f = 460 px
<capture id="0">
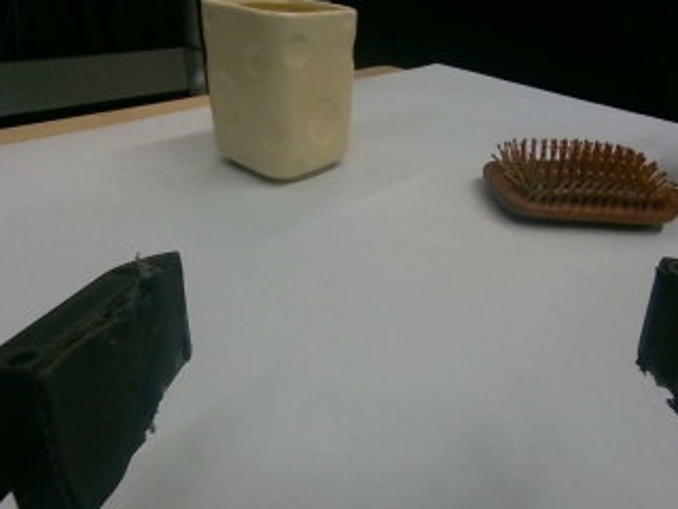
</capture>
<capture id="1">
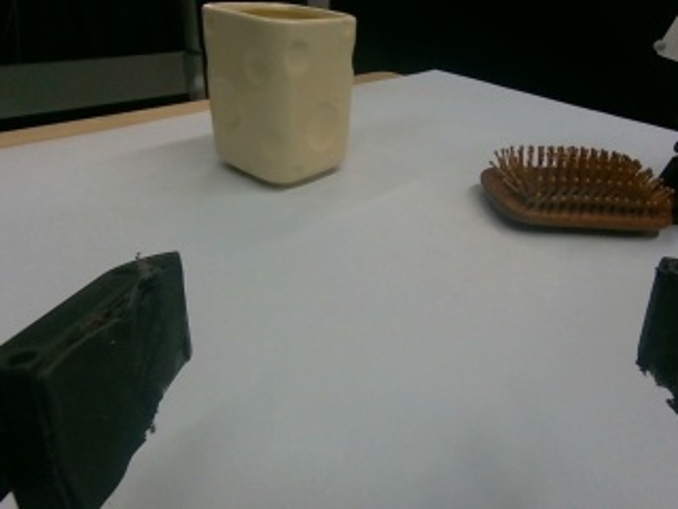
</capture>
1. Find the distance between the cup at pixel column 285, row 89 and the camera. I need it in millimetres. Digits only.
288
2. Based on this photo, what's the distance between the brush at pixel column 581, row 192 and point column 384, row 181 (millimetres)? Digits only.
140
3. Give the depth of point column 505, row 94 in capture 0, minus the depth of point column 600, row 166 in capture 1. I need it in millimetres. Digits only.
269
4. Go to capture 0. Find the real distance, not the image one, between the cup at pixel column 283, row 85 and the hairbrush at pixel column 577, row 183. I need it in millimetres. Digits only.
201
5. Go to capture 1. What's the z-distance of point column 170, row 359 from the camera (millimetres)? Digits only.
87
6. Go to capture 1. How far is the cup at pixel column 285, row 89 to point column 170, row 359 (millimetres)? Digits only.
235
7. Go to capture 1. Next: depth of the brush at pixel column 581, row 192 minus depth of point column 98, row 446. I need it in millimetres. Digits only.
232
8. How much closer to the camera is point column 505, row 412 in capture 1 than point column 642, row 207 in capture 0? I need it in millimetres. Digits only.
115
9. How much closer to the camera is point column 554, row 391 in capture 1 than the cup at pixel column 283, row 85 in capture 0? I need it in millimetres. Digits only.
98
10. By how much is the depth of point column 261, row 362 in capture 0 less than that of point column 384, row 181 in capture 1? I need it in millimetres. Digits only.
163
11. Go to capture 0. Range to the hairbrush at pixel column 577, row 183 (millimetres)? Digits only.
294
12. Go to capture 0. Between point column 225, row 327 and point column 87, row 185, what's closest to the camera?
point column 225, row 327
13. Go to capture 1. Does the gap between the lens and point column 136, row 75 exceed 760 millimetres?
Yes
